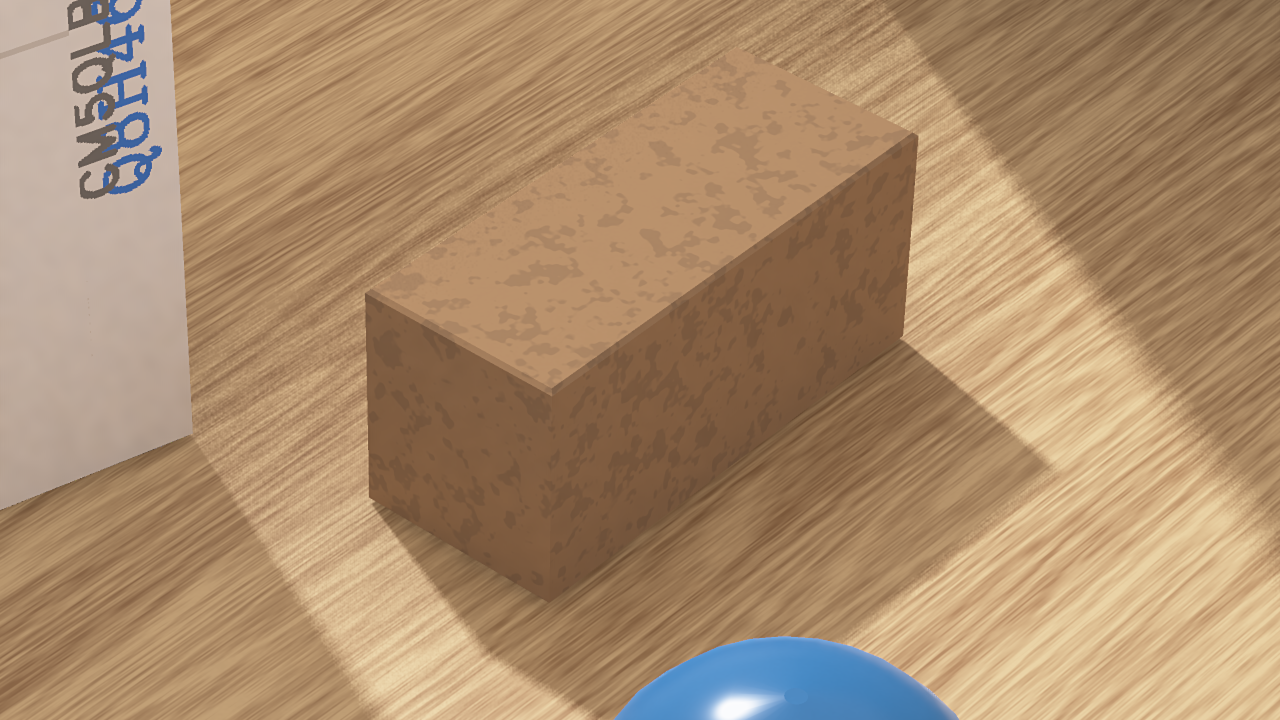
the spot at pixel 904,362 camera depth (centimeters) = 79.3
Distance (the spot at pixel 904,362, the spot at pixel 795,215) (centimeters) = 5.5
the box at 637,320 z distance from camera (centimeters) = 72.4
